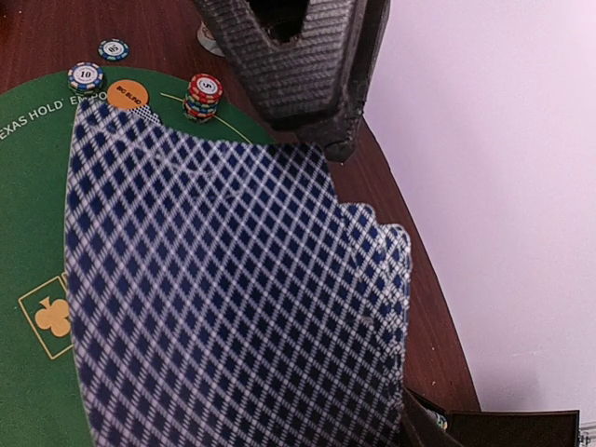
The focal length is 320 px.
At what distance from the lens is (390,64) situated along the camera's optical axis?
538 mm

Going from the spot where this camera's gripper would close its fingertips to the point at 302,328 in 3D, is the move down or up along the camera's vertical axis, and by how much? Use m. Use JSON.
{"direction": "up", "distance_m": 0.033}

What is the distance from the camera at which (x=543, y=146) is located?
1.251 feet

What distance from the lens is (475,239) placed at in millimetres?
492

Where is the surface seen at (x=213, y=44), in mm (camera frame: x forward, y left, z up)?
(392, 127, 252)

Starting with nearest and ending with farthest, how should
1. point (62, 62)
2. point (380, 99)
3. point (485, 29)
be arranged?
point (62, 62) < point (485, 29) < point (380, 99)

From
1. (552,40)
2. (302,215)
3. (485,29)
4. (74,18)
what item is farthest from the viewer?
(485,29)

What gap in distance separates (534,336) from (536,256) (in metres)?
0.15

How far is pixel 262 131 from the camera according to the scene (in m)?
0.41

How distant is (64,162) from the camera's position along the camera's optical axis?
0.23 m

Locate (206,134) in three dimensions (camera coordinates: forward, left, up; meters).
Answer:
(0.348, 0.112, 0.101)

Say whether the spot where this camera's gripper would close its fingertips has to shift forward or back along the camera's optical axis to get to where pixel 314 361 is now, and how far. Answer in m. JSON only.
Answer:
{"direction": "back", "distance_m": 0.031}

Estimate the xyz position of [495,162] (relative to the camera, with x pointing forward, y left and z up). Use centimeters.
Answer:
(44.5, -31.6, 9.5)

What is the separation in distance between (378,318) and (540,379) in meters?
0.62

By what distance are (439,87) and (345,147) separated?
1.607 feet

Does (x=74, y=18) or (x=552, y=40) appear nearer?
(x=74, y=18)

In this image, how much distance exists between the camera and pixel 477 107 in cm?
44.6

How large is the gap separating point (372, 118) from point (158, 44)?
0.41 metres

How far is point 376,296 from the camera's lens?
0.229 ft

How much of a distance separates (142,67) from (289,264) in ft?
1.25

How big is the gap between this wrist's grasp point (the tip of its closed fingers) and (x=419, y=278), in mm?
464

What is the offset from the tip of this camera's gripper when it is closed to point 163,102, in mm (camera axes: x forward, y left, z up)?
(233, 163, 191)

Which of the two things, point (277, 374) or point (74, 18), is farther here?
point (74, 18)

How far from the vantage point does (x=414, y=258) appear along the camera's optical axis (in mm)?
521

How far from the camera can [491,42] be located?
1.301 feet

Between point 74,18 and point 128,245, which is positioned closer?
point 128,245
